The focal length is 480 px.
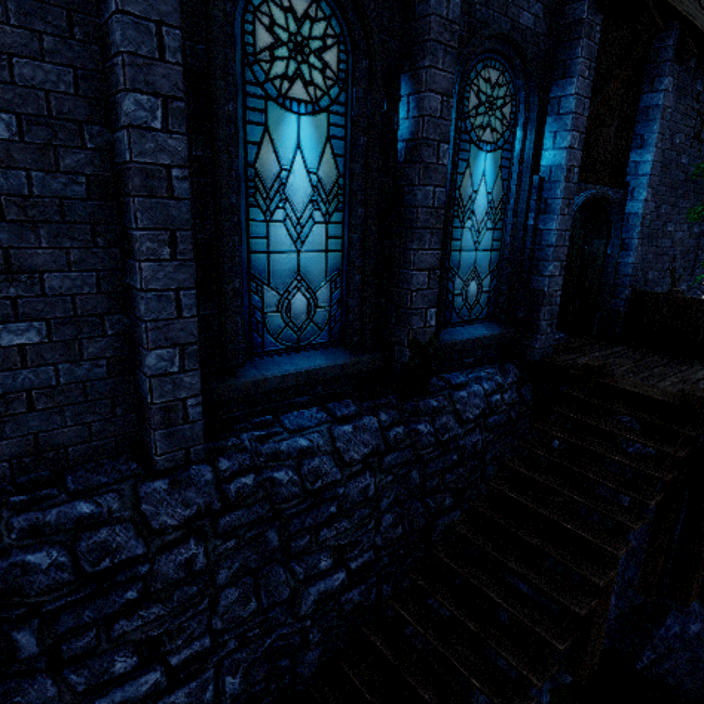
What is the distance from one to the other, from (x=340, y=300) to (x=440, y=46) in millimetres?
2977

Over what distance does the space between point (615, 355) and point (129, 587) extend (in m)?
8.23

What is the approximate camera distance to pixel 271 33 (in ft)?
14.8

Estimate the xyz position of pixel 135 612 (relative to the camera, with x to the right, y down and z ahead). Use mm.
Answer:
(-1860, 2274, 4364)

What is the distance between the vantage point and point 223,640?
16.2 feet

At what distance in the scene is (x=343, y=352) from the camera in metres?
5.81

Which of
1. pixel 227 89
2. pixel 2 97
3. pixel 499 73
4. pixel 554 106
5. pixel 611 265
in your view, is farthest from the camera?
pixel 611 265

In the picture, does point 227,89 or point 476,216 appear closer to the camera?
point 227,89

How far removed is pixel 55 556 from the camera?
12.9 ft

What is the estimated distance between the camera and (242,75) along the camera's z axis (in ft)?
14.6

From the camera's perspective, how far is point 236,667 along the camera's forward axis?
5.05 meters

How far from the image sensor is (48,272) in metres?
3.95

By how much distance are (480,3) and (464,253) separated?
10.1 feet

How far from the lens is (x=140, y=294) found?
399 cm

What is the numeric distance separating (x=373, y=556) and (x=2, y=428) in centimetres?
410

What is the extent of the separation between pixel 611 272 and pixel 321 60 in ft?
23.4

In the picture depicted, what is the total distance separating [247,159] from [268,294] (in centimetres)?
134

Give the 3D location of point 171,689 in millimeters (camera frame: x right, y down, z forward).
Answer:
(-1672, 3182, 4685)

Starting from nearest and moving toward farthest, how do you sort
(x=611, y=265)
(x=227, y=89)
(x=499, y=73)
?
(x=227, y=89)
(x=499, y=73)
(x=611, y=265)

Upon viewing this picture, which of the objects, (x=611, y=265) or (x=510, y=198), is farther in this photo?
(x=611, y=265)

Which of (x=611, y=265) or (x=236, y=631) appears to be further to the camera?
(x=611, y=265)

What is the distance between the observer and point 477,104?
6.24m

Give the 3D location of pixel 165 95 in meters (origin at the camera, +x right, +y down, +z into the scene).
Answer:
(-1.38, -1.93, 3.70)
